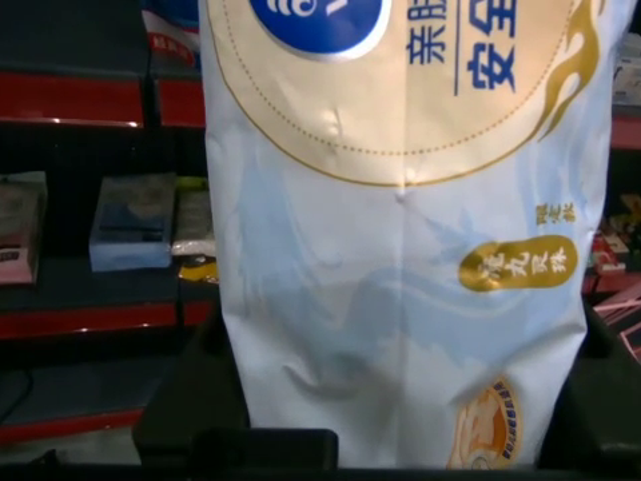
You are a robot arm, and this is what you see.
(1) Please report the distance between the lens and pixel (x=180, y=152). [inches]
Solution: 32.4 in
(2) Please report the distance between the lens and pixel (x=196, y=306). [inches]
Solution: 28.9 in
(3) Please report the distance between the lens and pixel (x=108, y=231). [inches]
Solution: 28.6 in
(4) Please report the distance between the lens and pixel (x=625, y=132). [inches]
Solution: 20.4 in
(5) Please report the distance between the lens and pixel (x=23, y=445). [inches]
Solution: 39.7 in
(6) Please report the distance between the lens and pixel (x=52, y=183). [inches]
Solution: 31.5 in
